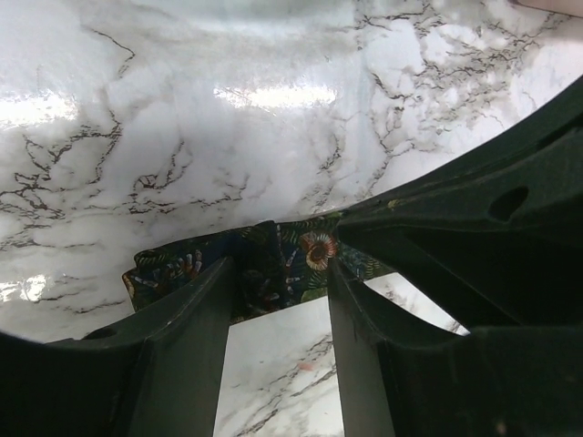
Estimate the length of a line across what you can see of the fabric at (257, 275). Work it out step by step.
Physical size ≈ 4.0 cm
Edge pixels: (247, 227), (266, 313)
Size in pixels = √((266 − 247)² + (313 − 227)²) = 88 px
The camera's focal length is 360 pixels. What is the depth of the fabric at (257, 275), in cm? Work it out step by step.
Depth = focal length × physical size / size in pixels = 360 × 4.0 / 88 = 16.4 cm
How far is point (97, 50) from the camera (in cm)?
12.6
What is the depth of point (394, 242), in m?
0.122
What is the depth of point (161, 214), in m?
0.146
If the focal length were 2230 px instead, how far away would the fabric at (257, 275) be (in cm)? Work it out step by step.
Depth = focal length × physical size / size in pixels = 2230 × 4.0 / 88 = 101.4 cm
